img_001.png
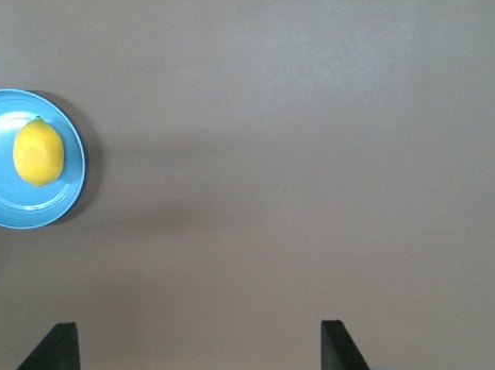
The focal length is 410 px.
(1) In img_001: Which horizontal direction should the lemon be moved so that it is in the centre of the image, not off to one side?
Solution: Right.
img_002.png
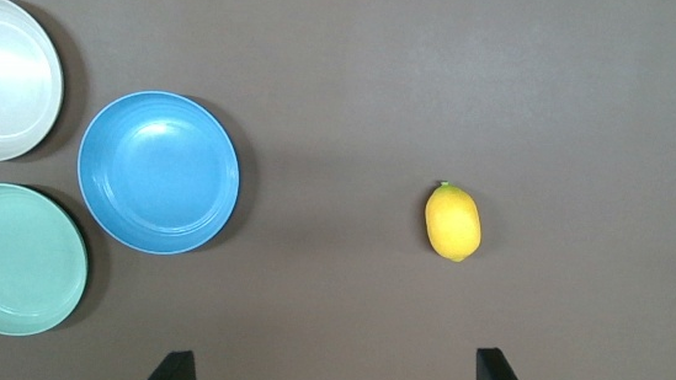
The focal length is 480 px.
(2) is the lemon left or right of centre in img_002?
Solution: Right.
